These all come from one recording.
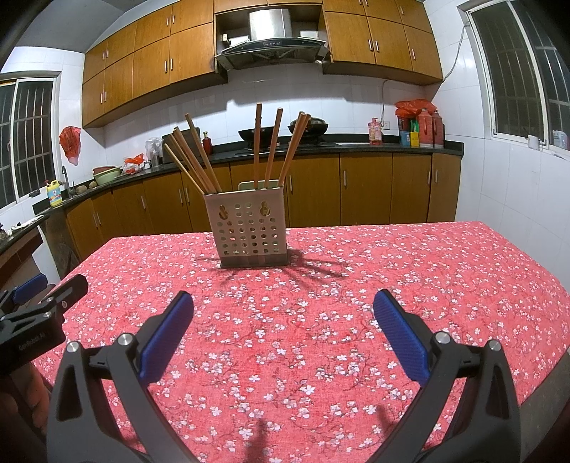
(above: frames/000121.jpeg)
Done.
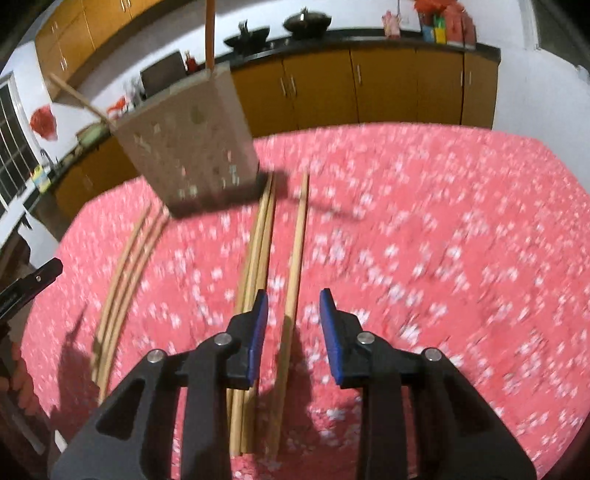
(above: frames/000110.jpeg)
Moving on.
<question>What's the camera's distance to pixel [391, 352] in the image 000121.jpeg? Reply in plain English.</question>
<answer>Around 0.20 meters.</answer>
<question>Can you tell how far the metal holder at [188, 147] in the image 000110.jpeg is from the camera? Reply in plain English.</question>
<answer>Somewhere near 0.19 meters.</answer>
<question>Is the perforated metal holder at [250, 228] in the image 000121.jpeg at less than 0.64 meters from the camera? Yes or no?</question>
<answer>Yes.</answer>
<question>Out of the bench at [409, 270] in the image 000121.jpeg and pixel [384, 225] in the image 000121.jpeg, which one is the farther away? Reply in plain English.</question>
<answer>I think pixel [384, 225] in the image 000121.jpeg.</answer>
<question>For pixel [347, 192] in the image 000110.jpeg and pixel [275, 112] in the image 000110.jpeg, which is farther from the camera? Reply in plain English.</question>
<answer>It would be pixel [275, 112] in the image 000110.jpeg.</answer>
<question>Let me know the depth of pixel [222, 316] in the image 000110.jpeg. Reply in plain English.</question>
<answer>Roughly 0.16 meters.</answer>
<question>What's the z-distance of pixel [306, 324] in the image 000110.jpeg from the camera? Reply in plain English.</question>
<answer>0.14 meters or so.</answer>
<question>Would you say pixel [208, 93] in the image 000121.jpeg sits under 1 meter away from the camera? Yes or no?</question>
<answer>No.</answer>
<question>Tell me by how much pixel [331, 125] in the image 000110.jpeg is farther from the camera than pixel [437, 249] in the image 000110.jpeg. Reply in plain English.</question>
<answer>Pixel [331, 125] in the image 000110.jpeg is 1.09 meters farther back.</answer>
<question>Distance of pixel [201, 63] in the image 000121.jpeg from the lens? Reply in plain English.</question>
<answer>Pixel [201, 63] in the image 000121.jpeg sits about 1.26 meters away.</answer>
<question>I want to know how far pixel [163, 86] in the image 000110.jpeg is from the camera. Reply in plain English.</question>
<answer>Around 1.31 meters.</answer>
